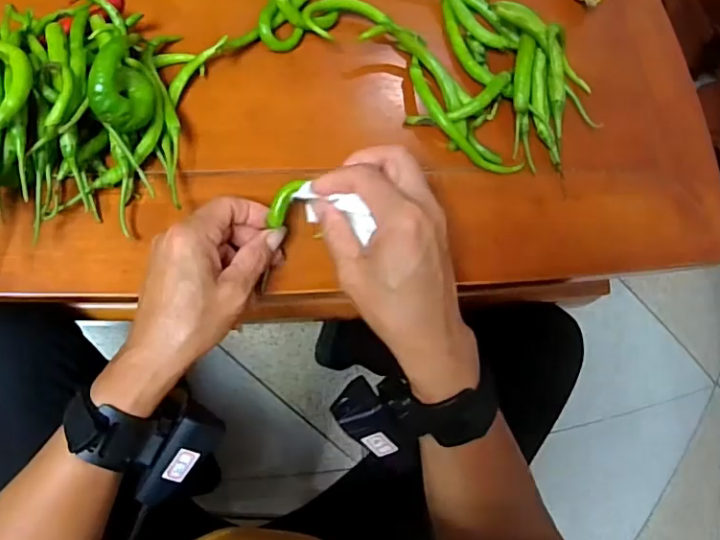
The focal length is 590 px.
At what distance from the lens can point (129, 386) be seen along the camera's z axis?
0.995 feet

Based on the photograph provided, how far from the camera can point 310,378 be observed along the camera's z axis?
0.918 meters

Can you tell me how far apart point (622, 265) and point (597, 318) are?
657 mm

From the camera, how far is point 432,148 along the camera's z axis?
44.1 cm

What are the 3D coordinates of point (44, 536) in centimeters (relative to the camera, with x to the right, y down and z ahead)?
(-17.0, 16.0, 28.0)

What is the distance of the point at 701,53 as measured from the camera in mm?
1186

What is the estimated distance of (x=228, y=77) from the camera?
0.414 meters

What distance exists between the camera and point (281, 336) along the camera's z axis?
3.079ft

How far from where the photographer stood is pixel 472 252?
43.6cm

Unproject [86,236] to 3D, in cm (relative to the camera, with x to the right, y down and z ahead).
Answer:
(-18.3, -2.1, 36.8)

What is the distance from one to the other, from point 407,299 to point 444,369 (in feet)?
0.159

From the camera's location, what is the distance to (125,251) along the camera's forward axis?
0.370 meters

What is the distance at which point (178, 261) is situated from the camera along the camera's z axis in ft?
1.040

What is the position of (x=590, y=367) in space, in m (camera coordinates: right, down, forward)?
(0.445, 0.187, 1.059)
